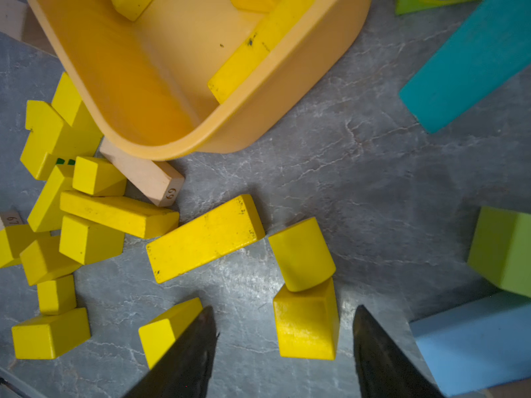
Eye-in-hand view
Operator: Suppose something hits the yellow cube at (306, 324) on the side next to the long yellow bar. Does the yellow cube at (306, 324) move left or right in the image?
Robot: Right
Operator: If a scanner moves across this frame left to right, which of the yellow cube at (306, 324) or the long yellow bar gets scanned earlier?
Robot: The long yellow bar
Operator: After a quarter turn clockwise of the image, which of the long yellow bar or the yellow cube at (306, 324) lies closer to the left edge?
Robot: The yellow cube
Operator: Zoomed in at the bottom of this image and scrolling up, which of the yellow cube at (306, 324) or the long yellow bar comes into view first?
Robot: The yellow cube
